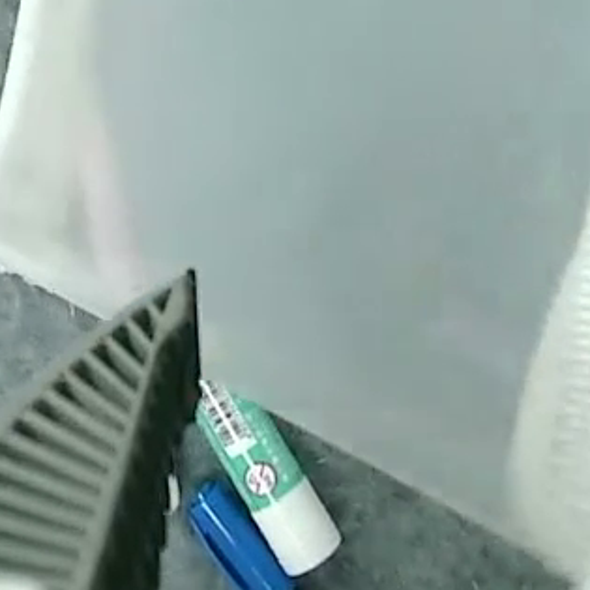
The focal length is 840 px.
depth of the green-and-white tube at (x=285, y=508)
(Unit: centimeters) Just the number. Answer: 25
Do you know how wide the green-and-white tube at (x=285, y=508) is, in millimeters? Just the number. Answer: 19
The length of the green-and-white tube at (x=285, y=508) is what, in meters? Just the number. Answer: 0.06
